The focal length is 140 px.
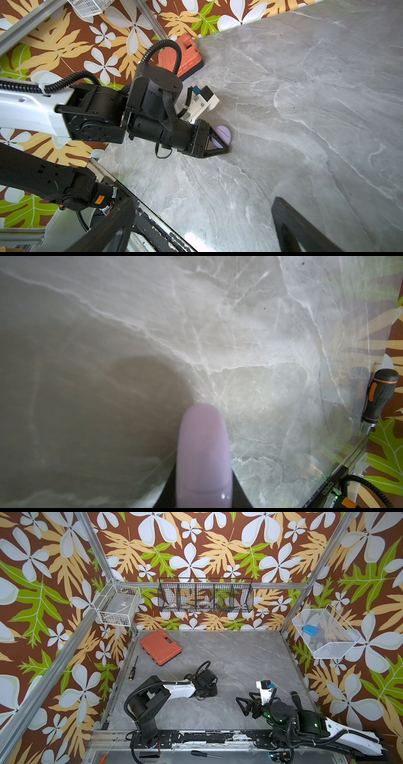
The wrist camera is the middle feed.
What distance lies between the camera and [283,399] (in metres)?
0.15

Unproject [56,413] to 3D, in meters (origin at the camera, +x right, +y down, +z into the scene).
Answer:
(-0.062, 0.013, 0.061)

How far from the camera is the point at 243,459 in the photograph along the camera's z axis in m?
0.13

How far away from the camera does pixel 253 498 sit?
0.15m

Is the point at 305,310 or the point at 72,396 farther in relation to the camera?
the point at 305,310

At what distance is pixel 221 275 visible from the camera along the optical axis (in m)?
0.09

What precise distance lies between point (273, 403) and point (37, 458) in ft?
0.54

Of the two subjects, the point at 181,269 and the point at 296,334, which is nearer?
the point at 181,269

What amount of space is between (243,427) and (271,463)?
0.244 feet

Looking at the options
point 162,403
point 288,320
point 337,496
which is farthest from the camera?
point 337,496

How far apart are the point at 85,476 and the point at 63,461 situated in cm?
1.3

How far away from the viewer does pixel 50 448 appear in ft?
0.20

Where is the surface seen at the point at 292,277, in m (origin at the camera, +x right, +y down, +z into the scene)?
(0.080, -0.084, 0.123)

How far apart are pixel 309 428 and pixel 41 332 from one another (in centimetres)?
27.1

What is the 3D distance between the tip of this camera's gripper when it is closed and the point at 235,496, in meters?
0.03

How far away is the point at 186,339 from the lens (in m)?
0.08

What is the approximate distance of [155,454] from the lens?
8.7cm

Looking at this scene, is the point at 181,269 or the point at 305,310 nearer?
the point at 181,269

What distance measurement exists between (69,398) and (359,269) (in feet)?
1.10

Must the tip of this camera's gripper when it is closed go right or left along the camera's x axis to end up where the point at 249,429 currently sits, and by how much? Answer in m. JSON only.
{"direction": "right", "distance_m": 0.045}

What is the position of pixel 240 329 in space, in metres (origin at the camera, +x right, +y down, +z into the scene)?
(0.029, -0.035, 0.104)

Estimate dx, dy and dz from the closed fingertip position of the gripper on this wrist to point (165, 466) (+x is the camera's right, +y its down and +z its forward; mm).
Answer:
(-23, 2, -3)

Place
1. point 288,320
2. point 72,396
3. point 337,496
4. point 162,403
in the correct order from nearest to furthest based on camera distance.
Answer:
point 72,396 → point 162,403 → point 288,320 → point 337,496

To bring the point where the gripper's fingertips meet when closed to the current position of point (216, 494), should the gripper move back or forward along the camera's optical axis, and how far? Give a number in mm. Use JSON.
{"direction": "back", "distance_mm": 31}

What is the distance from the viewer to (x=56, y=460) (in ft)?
0.21

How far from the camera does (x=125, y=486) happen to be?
0.266 feet

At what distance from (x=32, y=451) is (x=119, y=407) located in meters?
0.04
